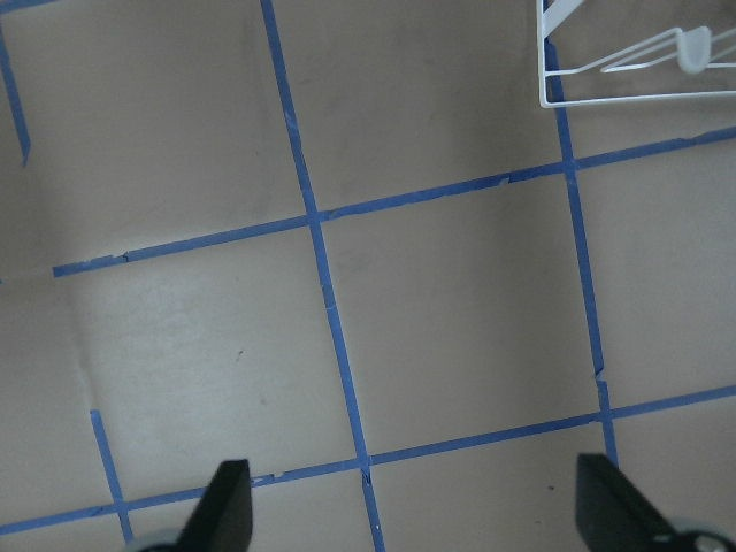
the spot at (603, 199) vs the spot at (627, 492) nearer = the spot at (627, 492)
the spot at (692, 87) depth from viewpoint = 47 centimetres
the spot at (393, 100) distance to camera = 48 centimetres
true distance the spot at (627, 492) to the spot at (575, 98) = 43 centimetres
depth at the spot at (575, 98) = 48 centimetres
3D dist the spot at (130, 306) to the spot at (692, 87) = 55 centimetres
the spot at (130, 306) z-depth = 51 centimetres
